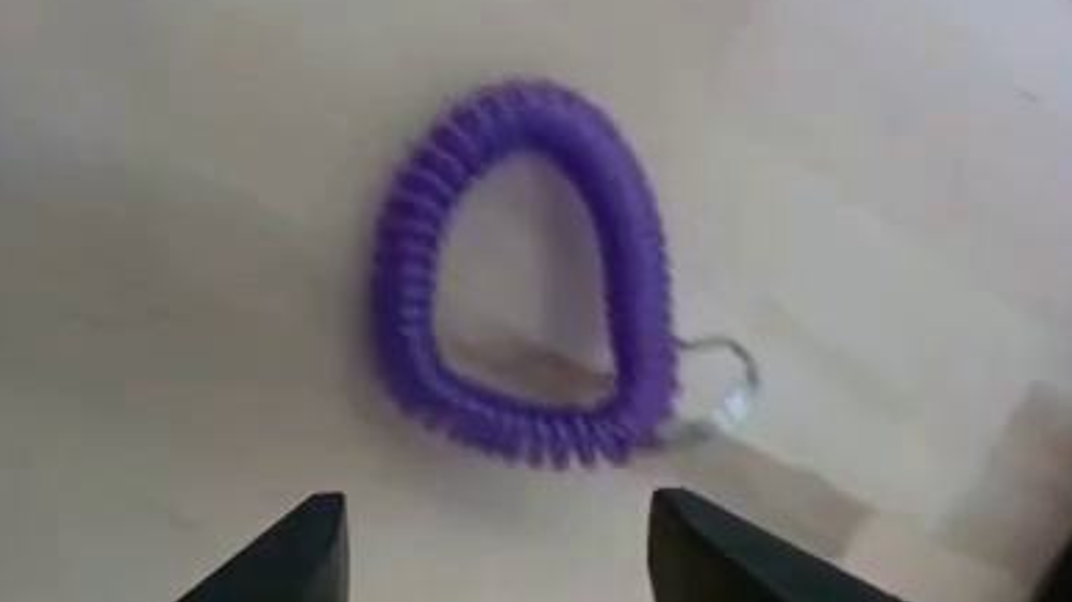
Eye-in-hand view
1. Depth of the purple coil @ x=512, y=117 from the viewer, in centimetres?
13.0 centimetres
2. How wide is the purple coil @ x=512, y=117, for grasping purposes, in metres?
0.044 metres
